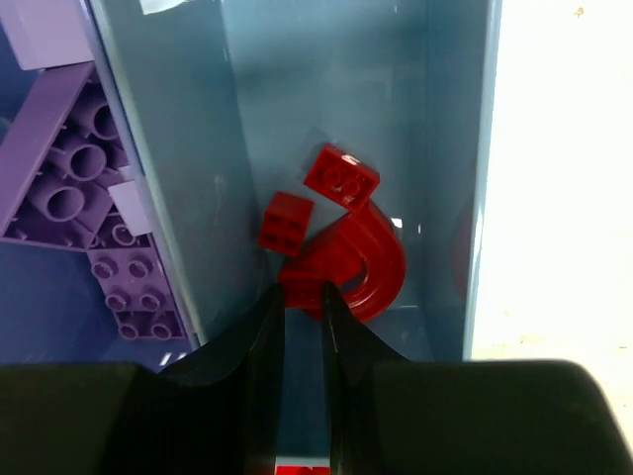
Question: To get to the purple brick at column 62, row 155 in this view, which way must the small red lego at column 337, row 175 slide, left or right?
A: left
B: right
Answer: A

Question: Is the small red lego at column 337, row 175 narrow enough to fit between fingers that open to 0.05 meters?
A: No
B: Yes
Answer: B

